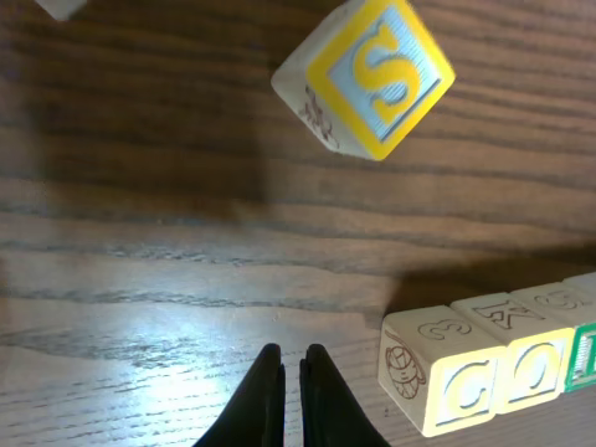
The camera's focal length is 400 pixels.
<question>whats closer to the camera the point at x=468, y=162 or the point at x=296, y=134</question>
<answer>I'd say the point at x=296, y=134.</answer>
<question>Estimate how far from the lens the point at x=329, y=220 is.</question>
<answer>Depth: 13.4 centimetres.</answer>
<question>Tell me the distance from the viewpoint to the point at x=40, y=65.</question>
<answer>The depth is 9.7 centimetres.</answer>
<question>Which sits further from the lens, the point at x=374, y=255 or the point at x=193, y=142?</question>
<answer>I think the point at x=374, y=255.</answer>
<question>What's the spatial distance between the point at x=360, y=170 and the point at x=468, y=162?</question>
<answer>About 4.4 centimetres, straight-line.</answer>
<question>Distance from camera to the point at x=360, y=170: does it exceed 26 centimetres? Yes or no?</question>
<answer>no</answer>
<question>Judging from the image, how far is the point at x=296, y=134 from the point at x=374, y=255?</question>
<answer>It comes to 5.1 centimetres.</answer>
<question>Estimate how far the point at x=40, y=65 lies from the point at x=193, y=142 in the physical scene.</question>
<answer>4.1 centimetres</answer>
